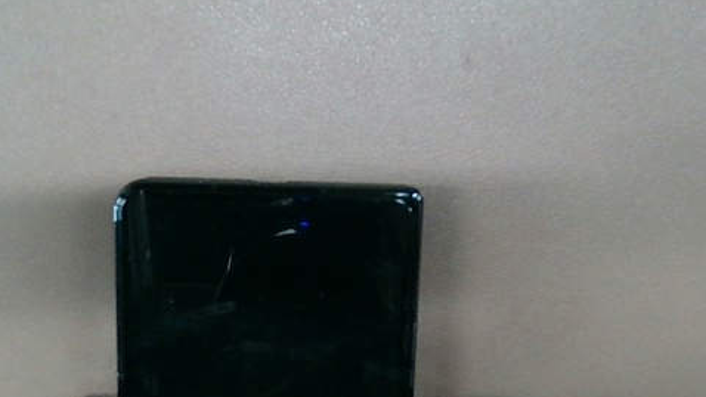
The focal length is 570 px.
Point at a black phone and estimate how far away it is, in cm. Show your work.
Location: (268, 297)
Edge pixels: (118, 363), (412, 363)
Apparent size = 412 - 118 = 294 px
True size ≈ 6.9 cm
Depth = focal length × true size / apparent size = 570 × 6.9 / 294 = 13.4 cm
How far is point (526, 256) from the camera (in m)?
0.141
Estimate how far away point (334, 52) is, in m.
0.134
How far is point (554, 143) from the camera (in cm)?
13.7
